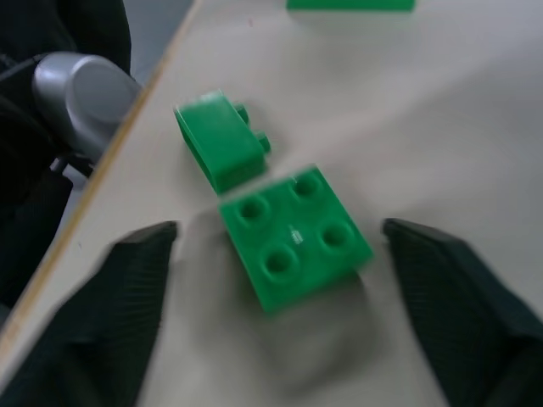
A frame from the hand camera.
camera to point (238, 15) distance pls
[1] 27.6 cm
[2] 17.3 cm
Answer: 2
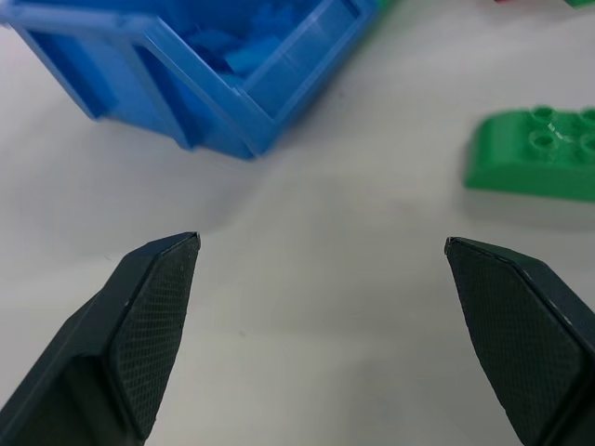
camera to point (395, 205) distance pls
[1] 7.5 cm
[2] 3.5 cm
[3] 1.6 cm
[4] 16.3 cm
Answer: 4
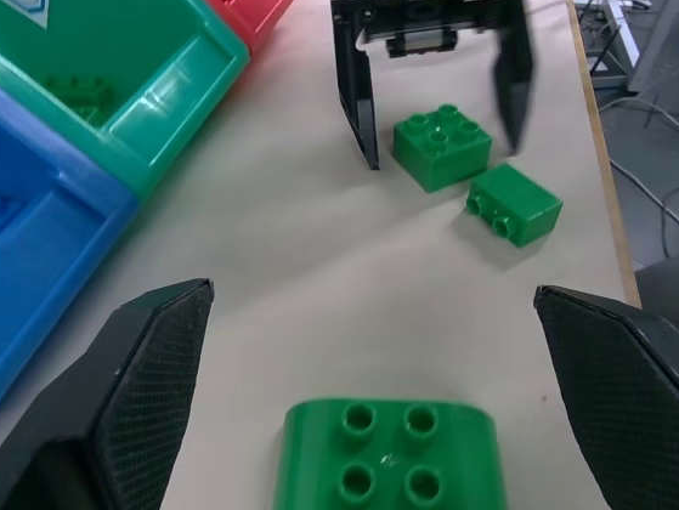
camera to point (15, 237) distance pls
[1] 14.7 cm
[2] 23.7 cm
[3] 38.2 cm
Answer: 1
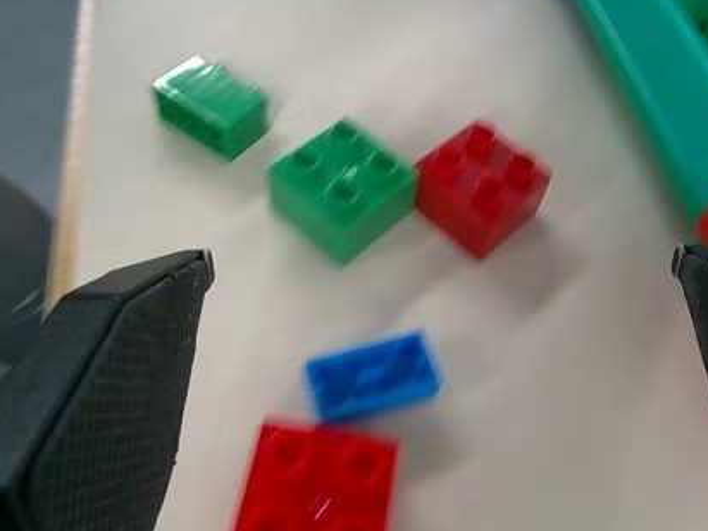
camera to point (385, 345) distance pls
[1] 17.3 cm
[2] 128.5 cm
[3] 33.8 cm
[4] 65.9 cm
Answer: 1
